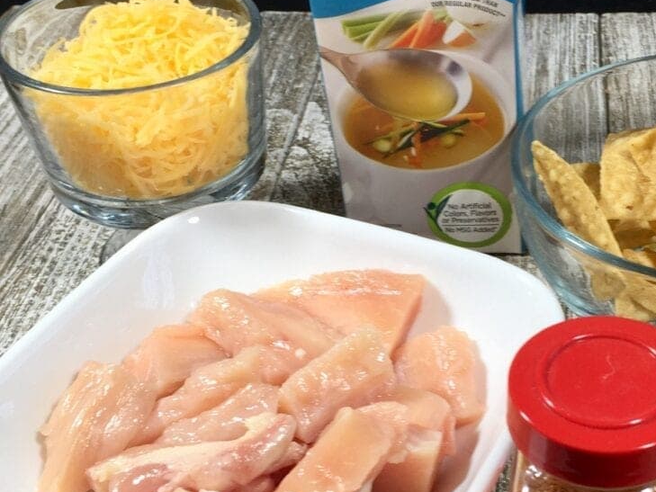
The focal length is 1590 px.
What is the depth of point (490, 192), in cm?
59.8
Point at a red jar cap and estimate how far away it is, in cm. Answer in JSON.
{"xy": [605, 402], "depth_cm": 39.2}
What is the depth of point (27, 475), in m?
0.478
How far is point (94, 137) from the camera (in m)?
0.567
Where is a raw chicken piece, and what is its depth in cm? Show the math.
Pixel: (193, 466)
Edge pixels: (96, 491), (302, 447)
Apparent span = √((302 - 96)² + (491 - 447)²) = 211 px
Real span ≈ 6.1 cm
Distance = focal length · real span / apparent span = 1590 · 6.1 / 211 = 46.0 cm
